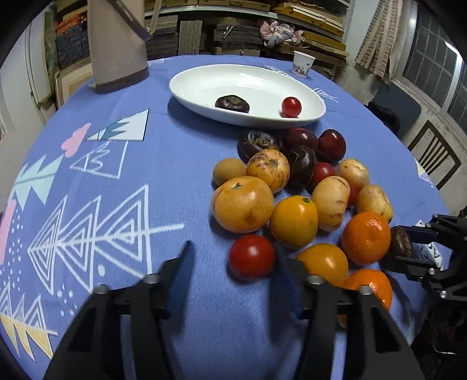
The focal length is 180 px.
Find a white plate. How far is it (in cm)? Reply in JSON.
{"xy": [197, 87], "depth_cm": 27.2}
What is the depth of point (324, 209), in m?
0.12
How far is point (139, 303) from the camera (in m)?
0.06
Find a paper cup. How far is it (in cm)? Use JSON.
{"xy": [303, 61], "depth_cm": 40.9}
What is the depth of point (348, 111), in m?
0.34
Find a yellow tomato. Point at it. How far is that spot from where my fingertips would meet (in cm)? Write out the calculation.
Where the fingertips would meet: at (233, 246), depth ~ 13.1 cm
Yellow tomato: at (294, 218), depth ~ 11.2 cm
Ahead = object depth - fingertip depth = 11.2 - 13.1 = -1.9 cm
Right of the fingertips ~ 3.9 cm
Down from the fingertips ~ -2.2 cm
Distance = sqrt(ahead**2 + right**2 + down**2) = sqrt((-1.9)**2 + 3.9**2 + (-2.2)**2) = 4.9 cm
